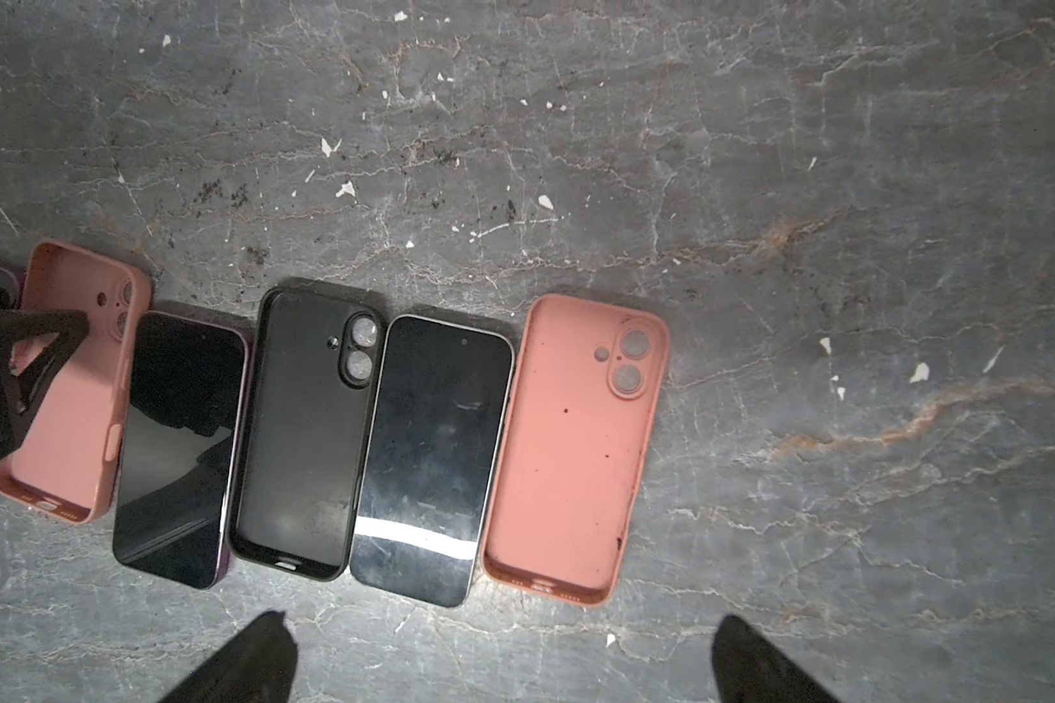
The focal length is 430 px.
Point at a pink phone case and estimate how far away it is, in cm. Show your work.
Location: (58, 473)
Edge pixels: (45, 512), (94, 253)
Apparent span = sqrt((94 - 45)^2 + (512 - 253)^2) = 264 px
True span: about 15.2 cm
Distance = focal length * true span / apparent span = 430 * 15.2 / 264 = 24.8 cm
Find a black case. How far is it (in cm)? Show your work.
Location: (307, 416)
Edge pixels: (281, 568), (327, 294)
Apparent span = sqrt((327 - 281)^2 + (568 - 294)^2) = 278 px
True span: about 15.3 cm
Distance = focal length * true span / apparent span = 430 * 15.3 / 278 = 23.7 cm
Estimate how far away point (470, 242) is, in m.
0.24
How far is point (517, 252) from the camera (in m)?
0.23
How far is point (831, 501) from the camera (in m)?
0.23
